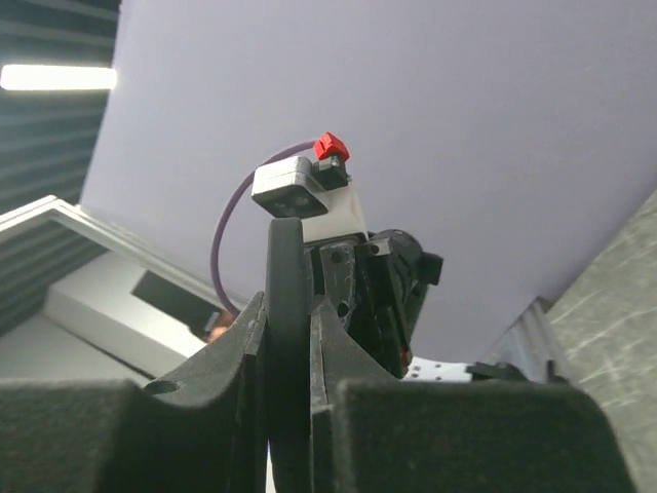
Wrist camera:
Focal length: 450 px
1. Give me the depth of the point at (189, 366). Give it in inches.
3.3
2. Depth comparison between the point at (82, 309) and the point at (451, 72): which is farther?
point at (82, 309)
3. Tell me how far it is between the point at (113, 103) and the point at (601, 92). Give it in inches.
31.9
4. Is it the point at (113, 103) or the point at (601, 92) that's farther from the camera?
point at (113, 103)
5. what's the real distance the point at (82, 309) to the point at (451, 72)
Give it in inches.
137.4
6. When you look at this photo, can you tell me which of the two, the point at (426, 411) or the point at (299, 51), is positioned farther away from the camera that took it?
point at (299, 51)
